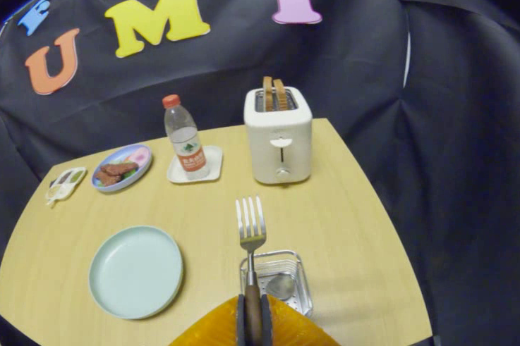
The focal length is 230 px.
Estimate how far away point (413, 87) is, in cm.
56.3
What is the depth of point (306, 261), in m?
0.35
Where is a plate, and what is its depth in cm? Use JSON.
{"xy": [137, 261], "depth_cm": 37.4}
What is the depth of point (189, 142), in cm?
44.0
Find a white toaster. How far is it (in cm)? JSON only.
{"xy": [278, 129], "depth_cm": 36.8}
